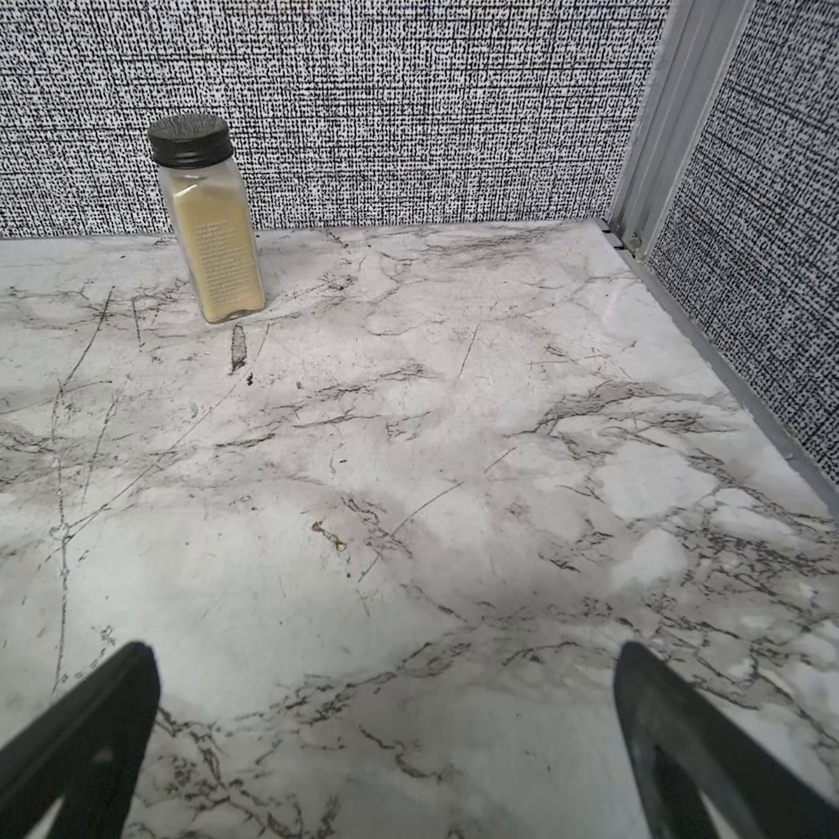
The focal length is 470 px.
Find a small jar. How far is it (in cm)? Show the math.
Pixel: (204, 194)
Endpoints: (173, 225), (247, 203)
Size in the image = sqrt((247 - 173)^2 + (225 - 203)^2) = 77 px
Actual size ≈ 4.3 cm
Distance from the camera = focal length * actual size / size in the image = 470 * 4.3 / 77 = 26.2 cm
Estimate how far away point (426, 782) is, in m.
0.15
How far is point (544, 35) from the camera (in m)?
0.37
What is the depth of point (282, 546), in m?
0.21
